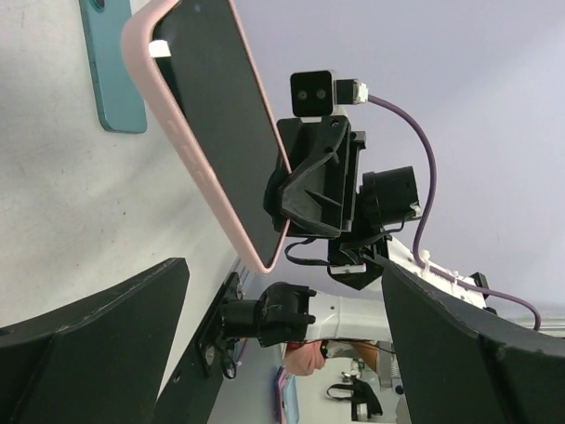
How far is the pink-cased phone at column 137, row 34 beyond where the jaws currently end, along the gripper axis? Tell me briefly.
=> 1.8 in from the fingertips.
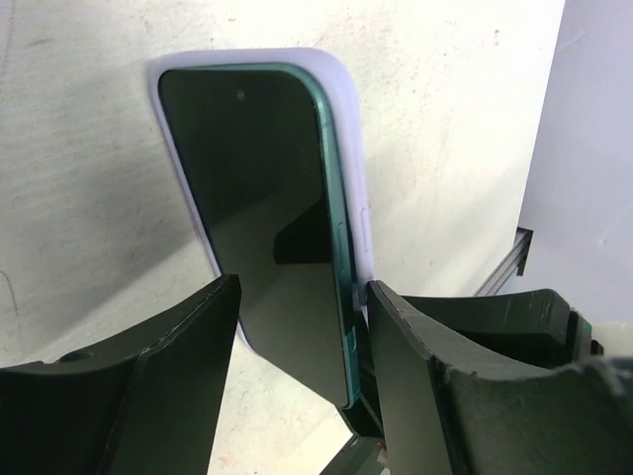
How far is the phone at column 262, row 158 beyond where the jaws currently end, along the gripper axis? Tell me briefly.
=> 0.6 in from the fingertips.
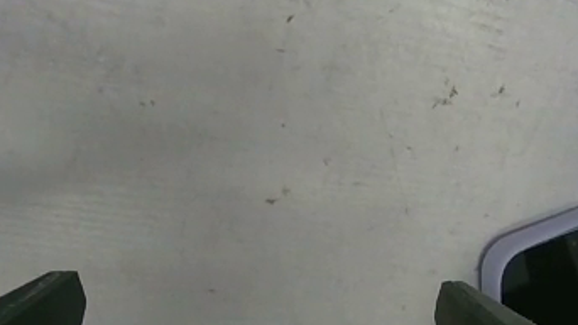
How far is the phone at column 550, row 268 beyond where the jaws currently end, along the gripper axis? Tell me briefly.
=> 3.7 in from the fingertips.
